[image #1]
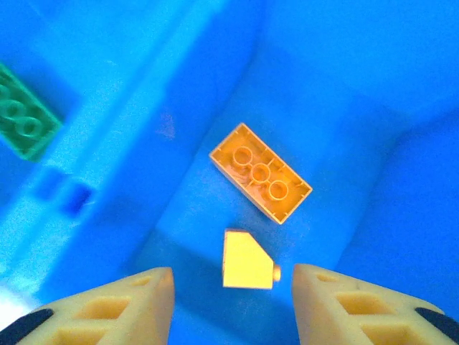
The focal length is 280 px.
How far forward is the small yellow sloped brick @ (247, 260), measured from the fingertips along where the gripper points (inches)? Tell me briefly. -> Close to 2.2 inches.
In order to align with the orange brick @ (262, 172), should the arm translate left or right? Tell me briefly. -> right
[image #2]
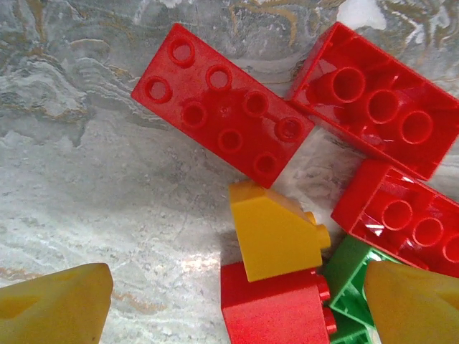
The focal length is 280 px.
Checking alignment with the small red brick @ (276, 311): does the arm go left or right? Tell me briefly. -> Right, judging by the image.
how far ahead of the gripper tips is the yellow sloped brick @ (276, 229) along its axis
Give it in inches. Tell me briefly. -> 0.6 inches along the approach axis.
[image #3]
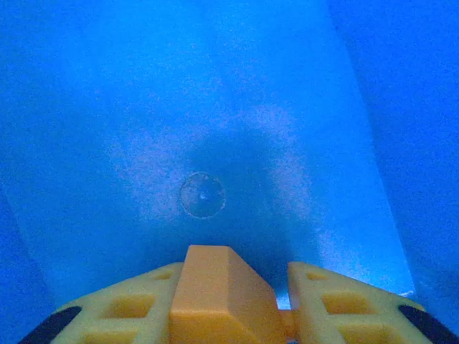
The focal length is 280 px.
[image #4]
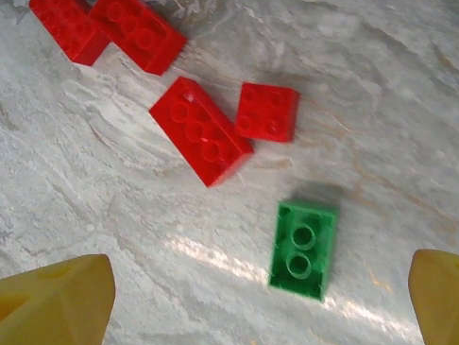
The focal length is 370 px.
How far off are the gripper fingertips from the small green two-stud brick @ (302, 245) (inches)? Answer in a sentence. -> It's 4.4 inches.
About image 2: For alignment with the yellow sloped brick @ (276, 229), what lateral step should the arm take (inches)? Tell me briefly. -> Roughly 0.6 inches right for the yellow sloped brick @ (276, 229).
